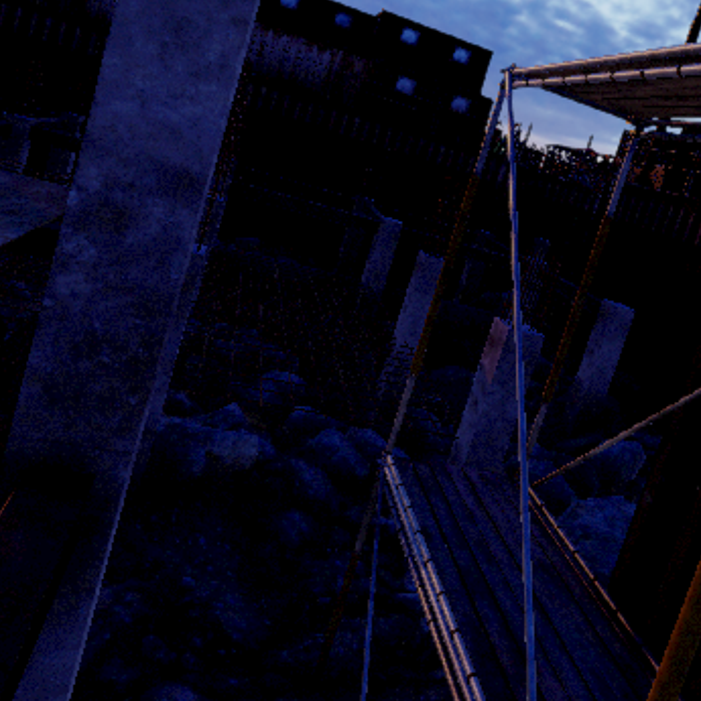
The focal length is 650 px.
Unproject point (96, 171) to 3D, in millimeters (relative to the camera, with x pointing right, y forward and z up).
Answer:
(-1256, 3333, 906)

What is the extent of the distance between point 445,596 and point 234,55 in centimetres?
385

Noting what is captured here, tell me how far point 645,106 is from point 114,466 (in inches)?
190

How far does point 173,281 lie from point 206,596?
20.5 feet

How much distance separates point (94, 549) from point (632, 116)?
5.62 m

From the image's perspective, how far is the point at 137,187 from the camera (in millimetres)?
3385

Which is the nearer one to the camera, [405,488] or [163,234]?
[163,234]

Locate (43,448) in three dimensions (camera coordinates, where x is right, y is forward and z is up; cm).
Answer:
(-159, 381, -47)

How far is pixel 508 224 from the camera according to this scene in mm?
33516

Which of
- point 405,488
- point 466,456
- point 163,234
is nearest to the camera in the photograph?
point 163,234

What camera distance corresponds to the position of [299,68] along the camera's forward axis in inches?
1103

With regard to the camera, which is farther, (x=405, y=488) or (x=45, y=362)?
(x=405, y=488)

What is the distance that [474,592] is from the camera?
513 centimetres

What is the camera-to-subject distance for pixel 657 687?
107 inches

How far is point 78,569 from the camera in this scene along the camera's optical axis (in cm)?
409

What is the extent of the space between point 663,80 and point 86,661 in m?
7.46

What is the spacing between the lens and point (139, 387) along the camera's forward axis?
3.76 meters

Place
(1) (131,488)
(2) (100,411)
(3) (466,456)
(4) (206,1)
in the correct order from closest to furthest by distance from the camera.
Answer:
1. (4) (206,1)
2. (2) (100,411)
3. (1) (131,488)
4. (3) (466,456)

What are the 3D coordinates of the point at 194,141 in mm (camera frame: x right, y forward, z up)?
(-798, 3334, 1080)

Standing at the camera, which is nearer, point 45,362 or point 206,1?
point 206,1

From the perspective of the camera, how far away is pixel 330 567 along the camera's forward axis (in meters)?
9.97

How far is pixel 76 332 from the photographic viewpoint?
11.8 ft

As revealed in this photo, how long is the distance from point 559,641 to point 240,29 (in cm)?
450
